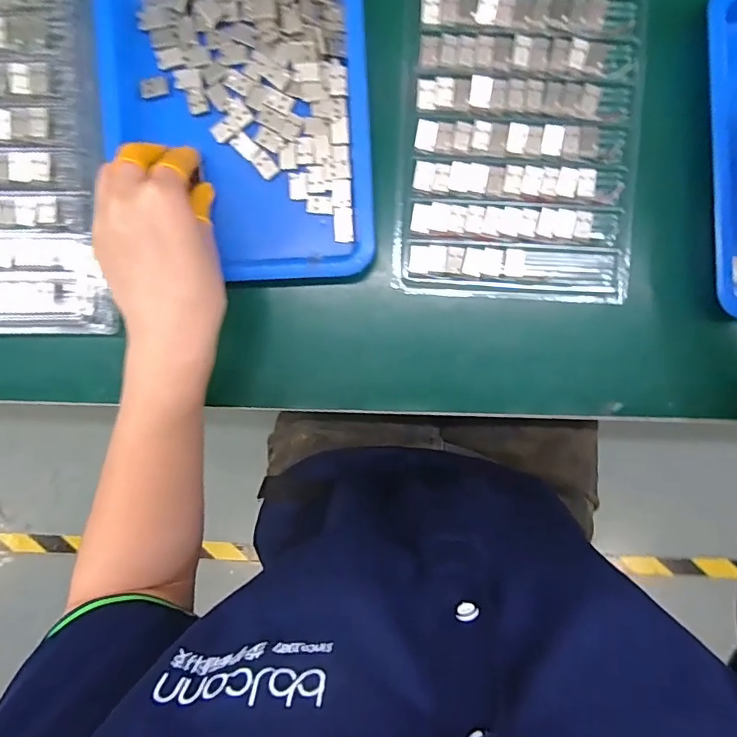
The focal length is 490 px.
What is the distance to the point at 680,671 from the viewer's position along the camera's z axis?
22.1 centimetres

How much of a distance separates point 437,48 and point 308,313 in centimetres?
20.1

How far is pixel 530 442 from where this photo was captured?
519 millimetres

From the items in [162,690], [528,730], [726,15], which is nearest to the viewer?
[528,730]

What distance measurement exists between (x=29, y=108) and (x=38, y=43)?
4.1cm

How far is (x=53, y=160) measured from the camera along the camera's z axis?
340 mm

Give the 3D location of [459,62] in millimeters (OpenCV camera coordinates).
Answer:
(64, -209, 327)

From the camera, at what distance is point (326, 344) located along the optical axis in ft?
1.19

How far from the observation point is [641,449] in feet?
3.53

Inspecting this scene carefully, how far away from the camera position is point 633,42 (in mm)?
317

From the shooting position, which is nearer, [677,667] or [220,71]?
[677,667]

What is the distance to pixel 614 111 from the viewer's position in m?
0.32

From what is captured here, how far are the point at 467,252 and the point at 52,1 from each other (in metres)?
0.32

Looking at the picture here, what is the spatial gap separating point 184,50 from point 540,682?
1.389 feet

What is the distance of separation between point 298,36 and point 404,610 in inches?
13.94

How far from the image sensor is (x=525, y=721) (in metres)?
0.18

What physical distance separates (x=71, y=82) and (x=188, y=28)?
8.5 centimetres

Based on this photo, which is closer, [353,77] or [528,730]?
[528,730]

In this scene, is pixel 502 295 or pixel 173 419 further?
pixel 502 295

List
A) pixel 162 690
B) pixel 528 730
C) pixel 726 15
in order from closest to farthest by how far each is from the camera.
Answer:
pixel 528 730, pixel 162 690, pixel 726 15

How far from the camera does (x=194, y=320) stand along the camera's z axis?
0.940 ft

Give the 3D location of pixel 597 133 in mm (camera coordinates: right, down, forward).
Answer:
(159, -162, 322)

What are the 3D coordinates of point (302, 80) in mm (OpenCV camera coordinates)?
(-42, -195, 333)
